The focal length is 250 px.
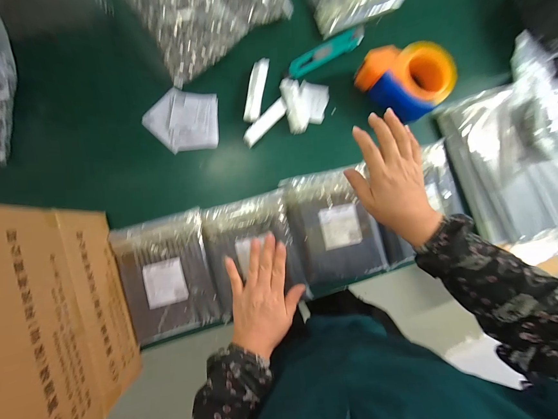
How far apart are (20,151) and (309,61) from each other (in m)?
0.526

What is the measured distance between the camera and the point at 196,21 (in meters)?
0.400

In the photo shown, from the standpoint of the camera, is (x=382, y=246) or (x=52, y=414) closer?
(x=52, y=414)

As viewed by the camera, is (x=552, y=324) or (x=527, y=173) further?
(x=527, y=173)

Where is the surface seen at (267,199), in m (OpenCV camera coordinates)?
(-0.019, -0.017, 0.410)

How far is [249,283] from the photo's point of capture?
35.1cm

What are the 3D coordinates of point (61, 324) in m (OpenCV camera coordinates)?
(-0.233, 0.123, 0.267)

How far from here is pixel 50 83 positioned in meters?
0.429

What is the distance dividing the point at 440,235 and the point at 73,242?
1.501ft

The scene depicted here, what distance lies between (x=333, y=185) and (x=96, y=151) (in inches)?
18.88

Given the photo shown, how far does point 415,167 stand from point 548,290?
0.563 feet

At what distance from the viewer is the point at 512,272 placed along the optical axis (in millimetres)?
251

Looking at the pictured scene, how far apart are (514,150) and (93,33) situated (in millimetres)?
744

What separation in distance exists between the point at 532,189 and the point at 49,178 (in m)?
0.873

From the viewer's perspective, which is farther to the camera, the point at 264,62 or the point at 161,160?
the point at 161,160

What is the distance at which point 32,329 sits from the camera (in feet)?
0.757

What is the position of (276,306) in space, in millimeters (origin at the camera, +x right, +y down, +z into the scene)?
(-3, 132, 342)

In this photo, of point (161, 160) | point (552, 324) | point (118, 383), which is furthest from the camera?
point (161, 160)

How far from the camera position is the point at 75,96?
457mm

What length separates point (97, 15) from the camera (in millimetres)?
414

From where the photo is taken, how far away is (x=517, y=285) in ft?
0.812

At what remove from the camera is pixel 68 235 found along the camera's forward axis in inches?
12.73

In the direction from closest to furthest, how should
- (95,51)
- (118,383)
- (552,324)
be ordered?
(552,324) < (118,383) < (95,51)
